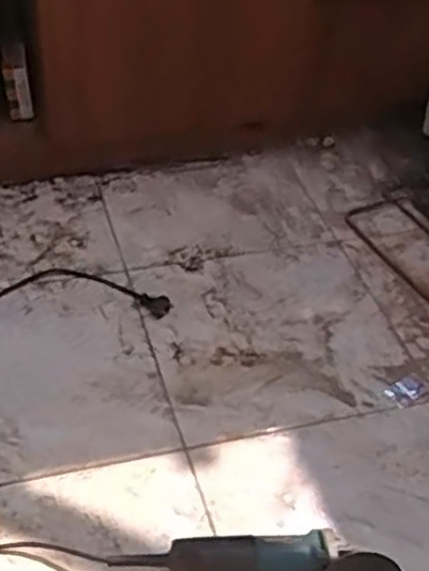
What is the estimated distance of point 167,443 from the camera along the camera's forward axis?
42.87 inches

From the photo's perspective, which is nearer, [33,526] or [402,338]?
[33,526]

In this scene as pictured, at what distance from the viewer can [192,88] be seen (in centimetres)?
156.9

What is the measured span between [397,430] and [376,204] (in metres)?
0.568

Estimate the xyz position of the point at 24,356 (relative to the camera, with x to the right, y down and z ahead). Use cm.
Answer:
(-29.6, 11.0, 120.1)

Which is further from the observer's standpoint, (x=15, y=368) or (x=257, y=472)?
(x=15, y=368)

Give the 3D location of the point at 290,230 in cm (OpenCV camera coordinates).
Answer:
(14.4, -10.3, 150.6)

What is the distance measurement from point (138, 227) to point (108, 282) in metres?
0.164

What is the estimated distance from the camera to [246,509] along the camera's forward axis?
101.1cm

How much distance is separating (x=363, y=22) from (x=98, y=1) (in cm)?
50.4

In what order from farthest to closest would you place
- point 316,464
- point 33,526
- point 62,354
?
point 62,354 → point 316,464 → point 33,526

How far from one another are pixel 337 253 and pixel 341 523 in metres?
0.593

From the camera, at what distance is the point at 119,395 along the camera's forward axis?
44.90 inches

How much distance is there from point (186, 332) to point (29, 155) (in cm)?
57.1

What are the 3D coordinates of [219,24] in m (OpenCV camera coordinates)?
(0.009, -0.482, 1.514)

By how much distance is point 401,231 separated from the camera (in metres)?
1.511

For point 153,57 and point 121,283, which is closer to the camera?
point 121,283

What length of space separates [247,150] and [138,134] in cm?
26.0

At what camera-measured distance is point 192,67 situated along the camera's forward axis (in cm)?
155.0

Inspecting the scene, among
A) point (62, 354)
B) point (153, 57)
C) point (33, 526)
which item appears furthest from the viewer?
point (153, 57)

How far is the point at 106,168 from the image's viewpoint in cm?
160.8

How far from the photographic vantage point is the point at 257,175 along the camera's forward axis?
164.1cm

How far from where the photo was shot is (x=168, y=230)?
1.487m
